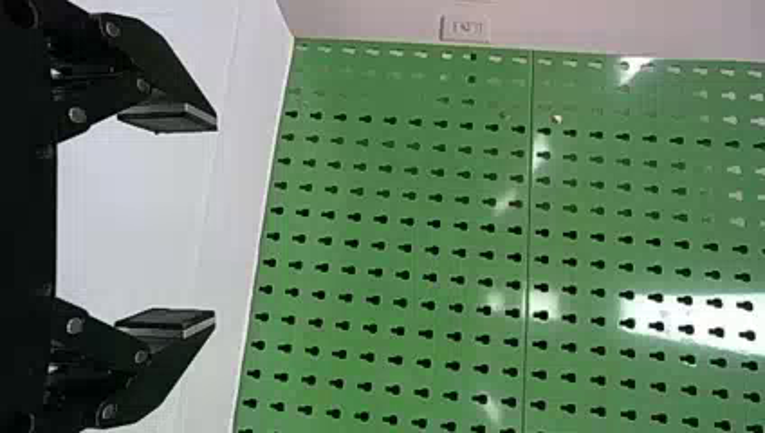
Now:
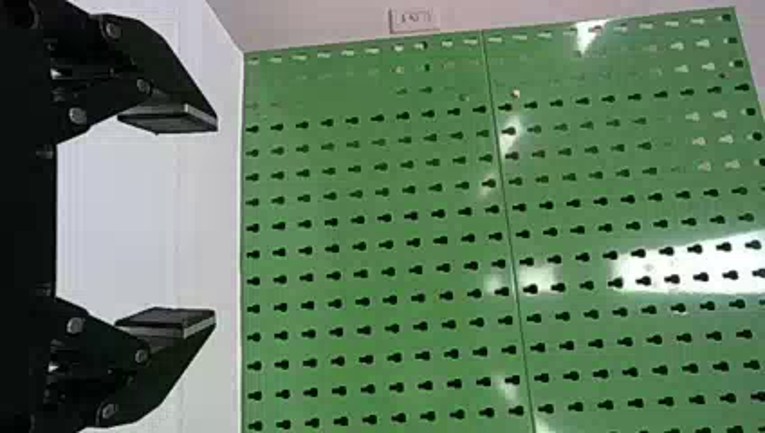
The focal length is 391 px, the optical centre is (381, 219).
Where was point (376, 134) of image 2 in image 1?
[411, 137]
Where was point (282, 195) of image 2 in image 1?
[310, 183]
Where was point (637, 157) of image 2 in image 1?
[670, 202]
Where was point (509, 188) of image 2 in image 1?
[535, 212]
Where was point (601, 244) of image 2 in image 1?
[619, 282]
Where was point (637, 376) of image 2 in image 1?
[635, 420]
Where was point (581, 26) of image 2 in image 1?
[633, 61]
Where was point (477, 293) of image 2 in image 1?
[486, 310]
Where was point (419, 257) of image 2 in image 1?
[435, 265]
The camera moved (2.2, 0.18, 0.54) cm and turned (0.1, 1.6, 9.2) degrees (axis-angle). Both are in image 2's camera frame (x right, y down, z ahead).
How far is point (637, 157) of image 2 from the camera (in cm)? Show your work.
In image 1: (670, 202)
Lens distortion: small
Without the rotation = (670, 202) rotated by (-0.1, -1.6, -9.2) degrees = (647, 159)
Shift in x = 647 - 637 = 10 px
Pixels from centre = 647 - 381 = 266 px
Depth = (focal length × move right - pixels from centre × move ahead) / shift = (391 × 2.2 - 266 × 0.54) / 10 = (860.2 - 143.64) / 10 = 716.56 / 10 = 71.7 cm
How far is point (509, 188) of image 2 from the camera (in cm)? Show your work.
In image 1: (535, 212)
Lens distortion: small
Without the rotation = (535, 212) rotated by (-0.1, -1.6, -9.2) degrees = (520, 189)
Shift in x = 520 - 509 = 11 px
Pixels from centre = 520 - 381 = 139 px
Depth = (focal length × move right - pixels from centre × move ahead) / shift = (391 × 2.2 - 139 × 0.54) / 11 = (860.2 - 75.06) / 11 = 785.14 / 11 = 71.4 cm
